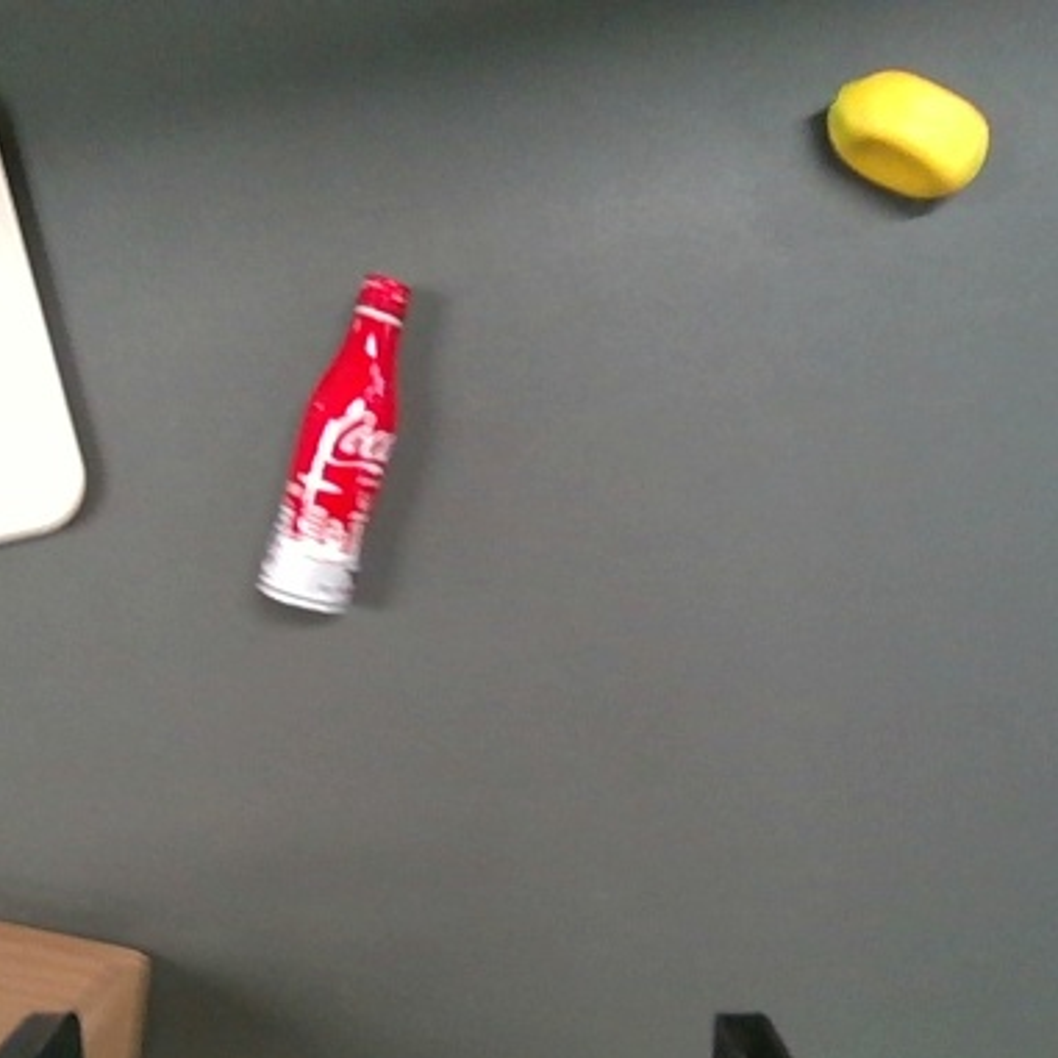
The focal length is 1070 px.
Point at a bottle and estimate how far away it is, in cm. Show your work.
Position in the image: (351, 417)
Endpoints: (299, 607), (389, 278)
Span in pixels = √((389 - 299)² + (607 - 278)²) = 341 px
Actual span ≈ 18.8 cm
Distance from the camera = focal length × actual span / span in pixels = 1070 × 18.8 / 341 = 59.0 cm
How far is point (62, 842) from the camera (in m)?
0.679
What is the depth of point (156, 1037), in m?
0.701
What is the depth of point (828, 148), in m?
0.592
